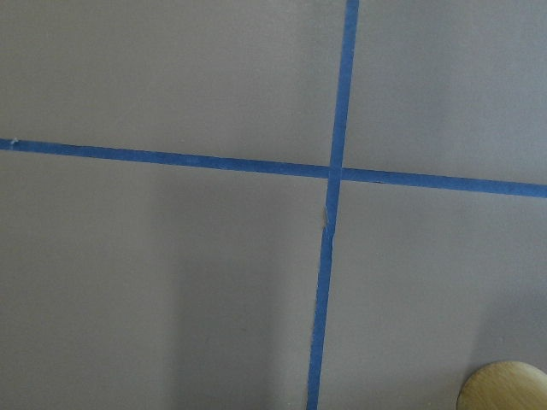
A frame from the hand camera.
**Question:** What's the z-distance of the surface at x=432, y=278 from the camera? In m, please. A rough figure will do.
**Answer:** about 0.32 metres

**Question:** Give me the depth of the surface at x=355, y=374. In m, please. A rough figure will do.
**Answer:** about 0.33 metres

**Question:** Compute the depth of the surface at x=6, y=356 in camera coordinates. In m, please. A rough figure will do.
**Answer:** about 0.36 metres

